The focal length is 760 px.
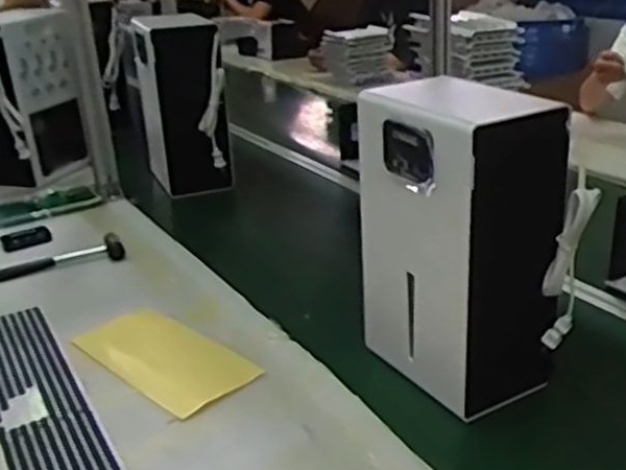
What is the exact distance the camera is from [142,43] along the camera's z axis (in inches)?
65.91

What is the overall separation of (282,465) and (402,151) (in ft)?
1.179

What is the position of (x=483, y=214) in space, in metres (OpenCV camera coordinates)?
(0.176, -0.021, 0.773)

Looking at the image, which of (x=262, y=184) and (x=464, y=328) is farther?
(x=262, y=184)

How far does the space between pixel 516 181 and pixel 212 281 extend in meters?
0.646

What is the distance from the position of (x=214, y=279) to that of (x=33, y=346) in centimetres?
29.8

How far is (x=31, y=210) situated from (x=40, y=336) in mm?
575

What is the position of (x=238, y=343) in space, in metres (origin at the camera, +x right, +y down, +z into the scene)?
(-0.102, 0.148, 1.051)

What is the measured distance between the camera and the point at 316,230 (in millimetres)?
1839

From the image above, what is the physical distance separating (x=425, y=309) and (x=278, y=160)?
0.986m

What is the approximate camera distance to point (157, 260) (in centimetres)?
134.7

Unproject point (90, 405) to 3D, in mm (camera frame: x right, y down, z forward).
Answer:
(-273, 210, 952)

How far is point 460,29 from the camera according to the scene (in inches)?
79.45

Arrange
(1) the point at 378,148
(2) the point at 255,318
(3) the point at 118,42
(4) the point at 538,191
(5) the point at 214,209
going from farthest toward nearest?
1. (3) the point at 118,42
2. (5) the point at 214,209
3. (2) the point at 255,318
4. (1) the point at 378,148
5. (4) the point at 538,191

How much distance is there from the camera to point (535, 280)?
0.827 m

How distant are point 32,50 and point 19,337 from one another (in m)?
0.866

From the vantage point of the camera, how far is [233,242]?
1.829m

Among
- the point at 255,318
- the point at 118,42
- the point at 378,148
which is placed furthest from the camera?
the point at 118,42

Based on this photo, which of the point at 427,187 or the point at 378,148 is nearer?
the point at 427,187

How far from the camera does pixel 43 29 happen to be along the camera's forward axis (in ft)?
5.893

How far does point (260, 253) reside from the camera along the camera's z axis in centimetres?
185.1

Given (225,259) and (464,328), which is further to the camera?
(225,259)

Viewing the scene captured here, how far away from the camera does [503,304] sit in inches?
32.76
